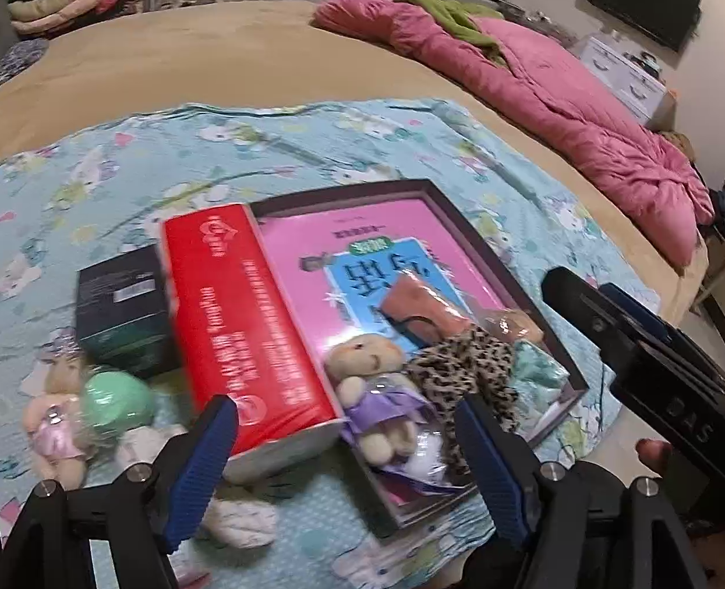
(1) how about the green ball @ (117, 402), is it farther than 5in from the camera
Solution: Yes
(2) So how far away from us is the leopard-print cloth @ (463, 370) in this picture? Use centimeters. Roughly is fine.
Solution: 24cm, roughly.
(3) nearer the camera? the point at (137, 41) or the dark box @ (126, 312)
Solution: That would be the dark box @ (126, 312).
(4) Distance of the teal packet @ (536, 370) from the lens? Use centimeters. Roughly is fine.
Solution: Around 25cm.
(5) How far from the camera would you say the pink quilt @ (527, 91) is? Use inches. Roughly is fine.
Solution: Somewhere near 27in.
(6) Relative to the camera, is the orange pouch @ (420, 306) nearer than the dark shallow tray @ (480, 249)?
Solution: Yes
